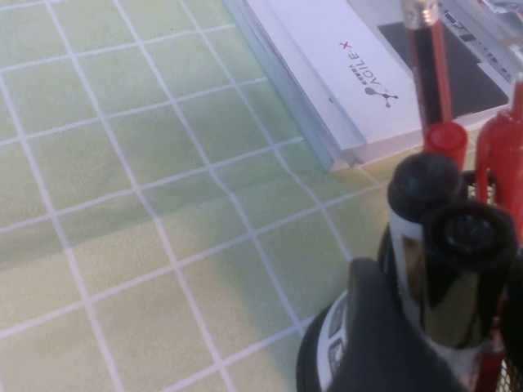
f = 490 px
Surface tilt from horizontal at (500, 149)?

69°

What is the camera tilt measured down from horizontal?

56°

